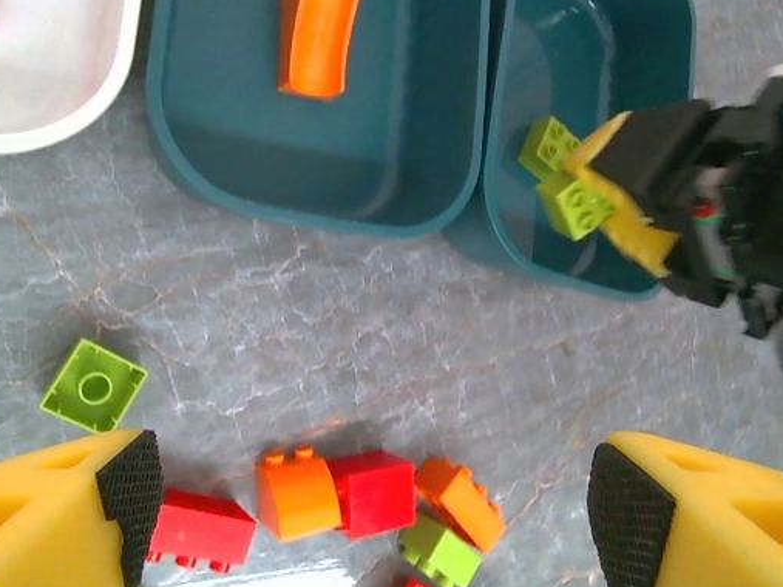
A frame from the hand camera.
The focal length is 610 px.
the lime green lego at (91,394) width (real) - 0.031 m
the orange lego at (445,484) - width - 0.026 m
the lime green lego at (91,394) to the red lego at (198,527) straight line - 0.073 m
